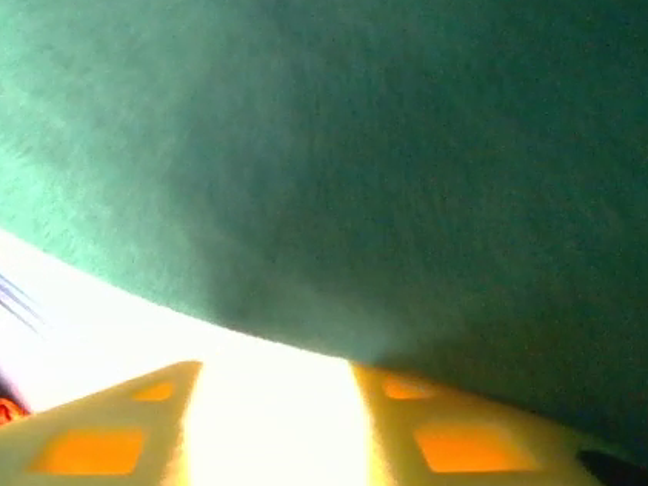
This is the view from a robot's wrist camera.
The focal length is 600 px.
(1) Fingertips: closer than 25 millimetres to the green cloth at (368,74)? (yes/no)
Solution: no
